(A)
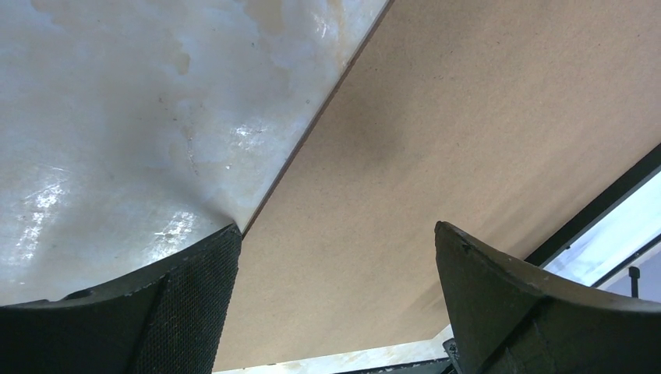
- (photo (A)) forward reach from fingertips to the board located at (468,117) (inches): 1.8
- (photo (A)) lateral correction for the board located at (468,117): right
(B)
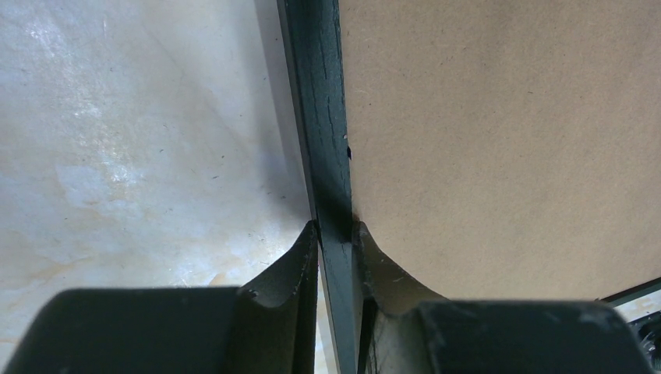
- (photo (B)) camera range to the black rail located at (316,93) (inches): 4.4
